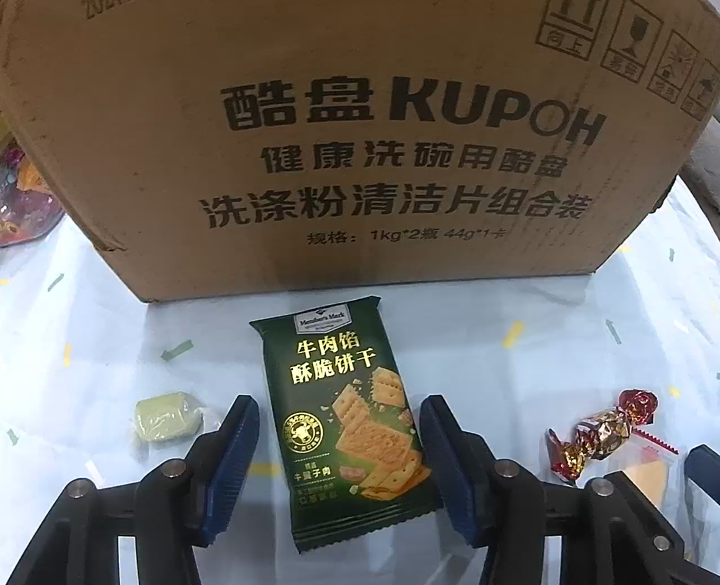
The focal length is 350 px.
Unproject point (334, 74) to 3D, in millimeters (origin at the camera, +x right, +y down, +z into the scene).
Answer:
(-5, -48, 64)

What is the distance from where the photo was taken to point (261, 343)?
0.436 ft

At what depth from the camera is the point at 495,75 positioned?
0.065 m

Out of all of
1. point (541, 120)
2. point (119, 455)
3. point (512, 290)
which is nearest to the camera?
point (541, 120)

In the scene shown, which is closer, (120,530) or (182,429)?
(120,530)

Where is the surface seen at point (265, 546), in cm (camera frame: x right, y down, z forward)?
(-3.2, 8.8, 9.3)

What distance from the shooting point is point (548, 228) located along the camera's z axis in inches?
4.68

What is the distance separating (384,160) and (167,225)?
70 millimetres

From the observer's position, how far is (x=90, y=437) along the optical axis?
10.6 centimetres

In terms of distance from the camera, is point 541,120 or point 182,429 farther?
point 182,429

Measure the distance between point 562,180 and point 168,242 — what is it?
0.134 m

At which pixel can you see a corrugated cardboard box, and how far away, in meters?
(343, 119), 0.075 meters

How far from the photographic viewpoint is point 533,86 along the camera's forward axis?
6.7cm

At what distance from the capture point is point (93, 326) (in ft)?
0.437

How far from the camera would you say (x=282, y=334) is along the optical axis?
124 mm

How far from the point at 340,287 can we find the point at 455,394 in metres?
0.064

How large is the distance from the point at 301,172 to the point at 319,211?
17mm

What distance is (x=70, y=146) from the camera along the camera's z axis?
6.2 centimetres
